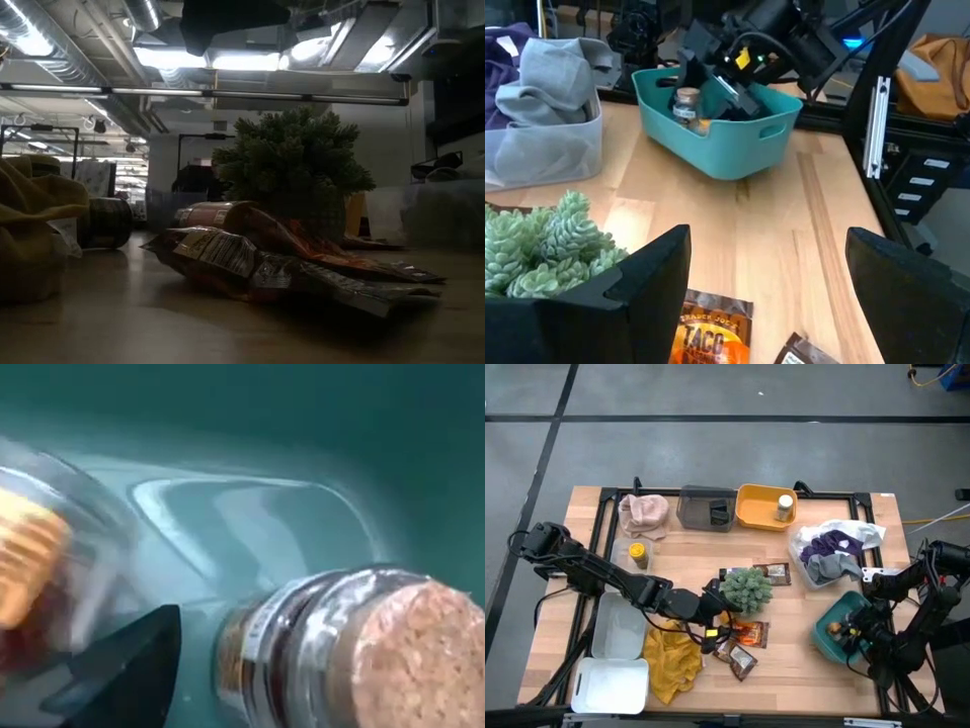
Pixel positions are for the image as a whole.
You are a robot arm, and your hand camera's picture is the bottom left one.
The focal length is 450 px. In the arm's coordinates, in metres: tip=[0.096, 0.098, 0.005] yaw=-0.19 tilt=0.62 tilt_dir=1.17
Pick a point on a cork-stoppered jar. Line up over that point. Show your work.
Cork-stoppered jar: pixel (383, 672)
Going straight down, the gripper lands at: (311, 624)
Error right in the image ≈ 0.000 m
Error up in the image ≈ -0.010 m
Image right, in the arm's axes = (cos(yaw), sin(yaw)) = (cos(-0.19), sin(-0.19)) = (0.982, -0.189)
Image up, in the arm's axes = (-sin(yaw), cos(yaw)) = (0.189, 0.982)
Move = error right * image right + error up * image up = 0.000 * (0.982, -0.189) + (-0.010) * (0.189, 0.982) = (-0.002, -0.010) m
New position = tip + move = (0.096, 0.098) + (-0.002, -0.010) = (0.094, 0.088) m
Distance to move = sqrt((-0.002)^2 + (-0.010)^2) = 0.010 m
Lined up to begin with (within 0.02 m)? 0.010 < 0.02, so yes
